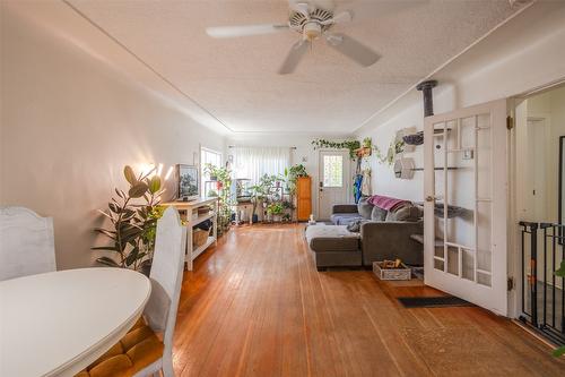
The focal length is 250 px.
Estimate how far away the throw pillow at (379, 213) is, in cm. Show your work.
Endpoints: (371, 213), (387, 213)
True size ≈ 27.6 cm
Apparent size = 387 - 371 = 16 px
Distance = focal length * true size / apparent size = 250 * 27.6 / 16 = 431.2 cm
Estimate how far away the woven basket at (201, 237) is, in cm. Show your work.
Endpoints: (197, 229), (197, 247)
True size ≈ 27.8 cm
Apparent size = 247 - 229 = 18 px
Distance = focal length * true size / apparent size = 250 * 27.8 / 18 = 386.1 cm
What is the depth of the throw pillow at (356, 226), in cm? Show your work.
Endpoints: (347, 229), (366, 220)
True size ≈ 32.5 cm
Apparent size = sqrt((366 - 347)^2 + (229 - 220)^2) = 21 px
Distance = focal length * true size / apparent size = 250 * 32.5 / 21 = 386.9 cm
